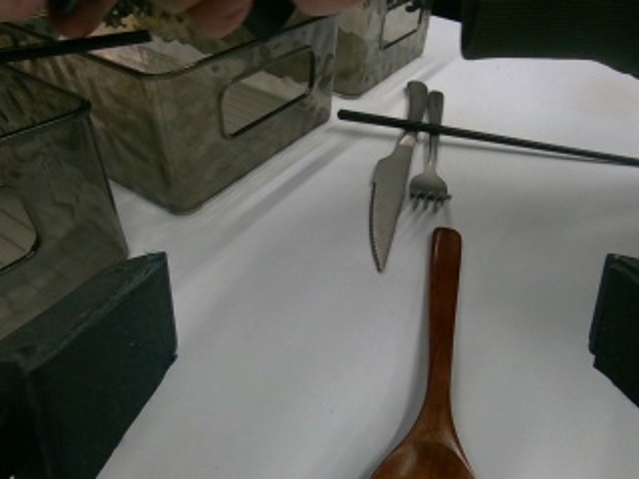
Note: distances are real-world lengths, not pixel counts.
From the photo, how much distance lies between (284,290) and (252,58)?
11.9cm

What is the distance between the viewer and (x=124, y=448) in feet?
0.49

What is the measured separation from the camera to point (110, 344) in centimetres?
6.9

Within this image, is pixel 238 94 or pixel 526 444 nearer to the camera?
pixel 526 444

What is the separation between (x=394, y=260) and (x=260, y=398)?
0.315 ft

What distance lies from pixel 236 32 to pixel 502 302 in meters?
0.28

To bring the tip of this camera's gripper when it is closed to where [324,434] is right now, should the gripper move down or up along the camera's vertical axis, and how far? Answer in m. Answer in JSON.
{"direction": "down", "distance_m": 0.062}

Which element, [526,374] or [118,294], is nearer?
[118,294]

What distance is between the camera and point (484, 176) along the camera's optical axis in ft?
0.92

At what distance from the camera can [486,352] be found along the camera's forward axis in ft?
0.60

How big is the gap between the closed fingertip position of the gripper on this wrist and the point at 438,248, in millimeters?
113

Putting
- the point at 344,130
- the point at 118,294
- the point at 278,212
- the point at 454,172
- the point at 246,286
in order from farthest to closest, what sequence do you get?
the point at 344,130 → the point at 454,172 → the point at 278,212 → the point at 246,286 → the point at 118,294

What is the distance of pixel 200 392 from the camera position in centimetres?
16.5

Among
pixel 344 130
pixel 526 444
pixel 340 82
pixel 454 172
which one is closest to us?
pixel 526 444

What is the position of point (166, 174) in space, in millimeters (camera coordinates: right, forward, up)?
(-75, 218, 32)

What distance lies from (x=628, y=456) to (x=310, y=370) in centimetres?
12.3

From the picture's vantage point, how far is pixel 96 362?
0.07m

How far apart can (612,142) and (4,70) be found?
0.39m

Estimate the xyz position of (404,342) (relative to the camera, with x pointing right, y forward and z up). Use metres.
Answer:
(0.037, 0.185, -0.044)

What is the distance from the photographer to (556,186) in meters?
0.28

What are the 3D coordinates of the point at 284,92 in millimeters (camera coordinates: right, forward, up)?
(-23, 292, 98)

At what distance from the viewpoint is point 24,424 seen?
0.186ft

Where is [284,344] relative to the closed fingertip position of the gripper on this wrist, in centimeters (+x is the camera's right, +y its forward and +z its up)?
(-3.0, 6.9, -3.6)

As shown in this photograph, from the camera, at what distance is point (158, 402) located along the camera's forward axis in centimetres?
16.1

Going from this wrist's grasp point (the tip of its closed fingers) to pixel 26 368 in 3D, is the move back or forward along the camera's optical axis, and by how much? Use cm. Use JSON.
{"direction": "back", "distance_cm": 5.8}

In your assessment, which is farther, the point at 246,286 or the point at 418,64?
the point at 418,64
